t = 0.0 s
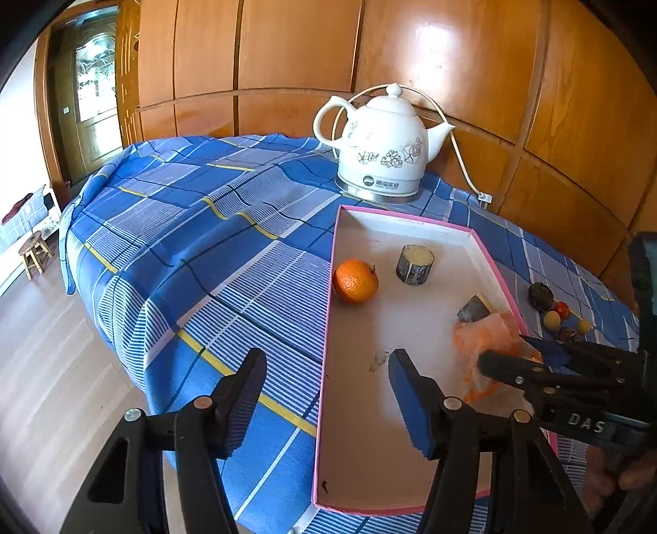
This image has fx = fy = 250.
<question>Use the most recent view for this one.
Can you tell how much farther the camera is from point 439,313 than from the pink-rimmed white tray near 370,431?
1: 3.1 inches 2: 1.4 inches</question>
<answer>1</answer>
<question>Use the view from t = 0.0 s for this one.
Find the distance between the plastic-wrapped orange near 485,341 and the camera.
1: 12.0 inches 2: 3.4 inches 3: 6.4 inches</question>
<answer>3</answer>
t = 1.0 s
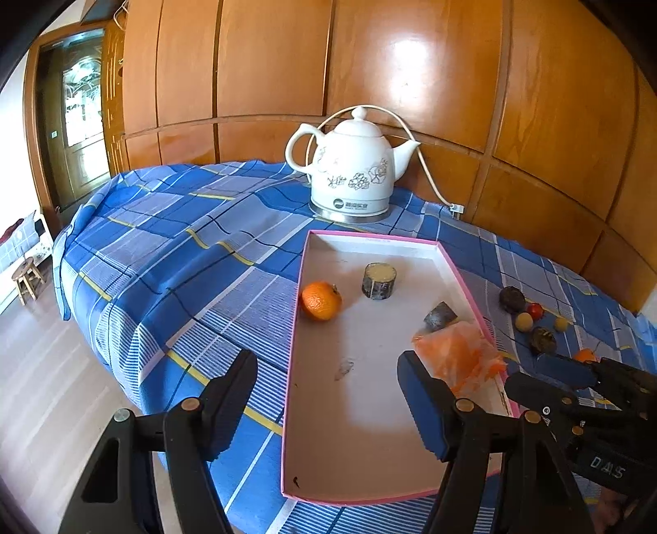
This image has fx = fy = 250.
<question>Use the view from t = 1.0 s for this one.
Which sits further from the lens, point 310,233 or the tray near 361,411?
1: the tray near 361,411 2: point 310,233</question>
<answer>2</answer>
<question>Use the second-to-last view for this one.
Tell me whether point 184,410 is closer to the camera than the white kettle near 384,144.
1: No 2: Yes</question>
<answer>2</answer>
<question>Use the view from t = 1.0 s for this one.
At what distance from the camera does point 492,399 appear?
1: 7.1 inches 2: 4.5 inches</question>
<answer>1</answer>
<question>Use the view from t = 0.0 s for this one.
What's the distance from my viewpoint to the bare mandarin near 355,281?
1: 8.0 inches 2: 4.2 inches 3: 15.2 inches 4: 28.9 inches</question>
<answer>1</answer>
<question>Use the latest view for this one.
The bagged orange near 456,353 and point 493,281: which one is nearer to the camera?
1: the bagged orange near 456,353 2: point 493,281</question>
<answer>1</answer>
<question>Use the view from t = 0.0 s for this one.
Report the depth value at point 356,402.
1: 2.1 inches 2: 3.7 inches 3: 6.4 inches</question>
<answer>3</answer>
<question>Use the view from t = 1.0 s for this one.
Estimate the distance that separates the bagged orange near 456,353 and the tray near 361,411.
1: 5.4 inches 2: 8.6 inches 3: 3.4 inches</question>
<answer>3</answer>
